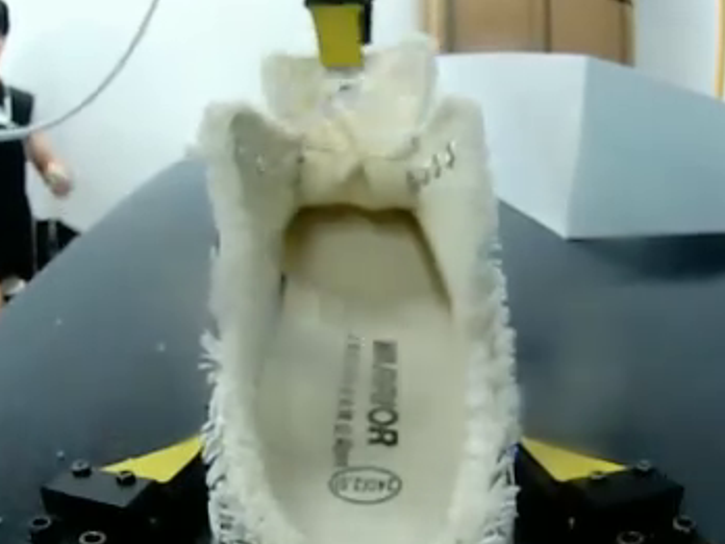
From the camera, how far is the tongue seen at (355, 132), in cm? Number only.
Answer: 18.1
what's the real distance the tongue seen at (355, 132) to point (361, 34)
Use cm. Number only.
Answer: 5.0
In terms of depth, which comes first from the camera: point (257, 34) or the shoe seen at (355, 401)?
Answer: shoe seen at (355, 401)
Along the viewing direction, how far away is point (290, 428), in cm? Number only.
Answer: 11.5
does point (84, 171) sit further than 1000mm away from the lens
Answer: yes
